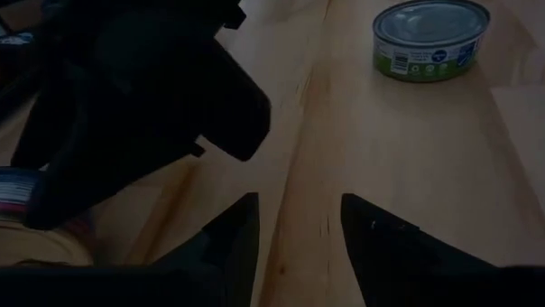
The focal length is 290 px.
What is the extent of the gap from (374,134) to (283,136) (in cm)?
6.7

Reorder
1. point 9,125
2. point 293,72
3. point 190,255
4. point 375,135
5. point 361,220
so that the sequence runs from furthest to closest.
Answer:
point 9,125 → point 293,72 → point 375,135 → point 361,220 → point 190,255

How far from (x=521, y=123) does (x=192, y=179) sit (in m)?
0.226

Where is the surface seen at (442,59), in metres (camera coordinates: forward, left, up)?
(0.213, -0.126, 0.070)

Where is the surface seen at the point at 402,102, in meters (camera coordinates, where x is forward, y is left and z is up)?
(0.224, -0.101, 0.039)

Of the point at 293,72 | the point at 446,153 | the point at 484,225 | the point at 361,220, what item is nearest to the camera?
the point at 361,220

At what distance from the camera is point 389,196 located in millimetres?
172

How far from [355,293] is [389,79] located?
178 mm

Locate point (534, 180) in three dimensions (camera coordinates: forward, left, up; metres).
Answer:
(0.158, -0.145, -0.015)

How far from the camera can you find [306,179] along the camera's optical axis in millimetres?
194

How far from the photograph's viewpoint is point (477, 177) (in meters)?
0.167

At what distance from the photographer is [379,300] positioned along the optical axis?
2.96 inches

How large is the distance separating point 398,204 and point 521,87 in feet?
0.456

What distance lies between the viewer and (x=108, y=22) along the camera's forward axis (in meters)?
0.094

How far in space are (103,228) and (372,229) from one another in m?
0.194

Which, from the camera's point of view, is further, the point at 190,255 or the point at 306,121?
the point at 306,121

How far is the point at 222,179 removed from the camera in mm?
210

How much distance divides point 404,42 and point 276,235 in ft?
0.562

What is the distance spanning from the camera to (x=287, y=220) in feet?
0.577

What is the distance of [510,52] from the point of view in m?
0.236

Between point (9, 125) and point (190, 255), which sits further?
point (9, 125)

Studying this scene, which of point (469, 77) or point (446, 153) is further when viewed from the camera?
point (469, 77)

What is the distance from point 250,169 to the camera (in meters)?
0.211
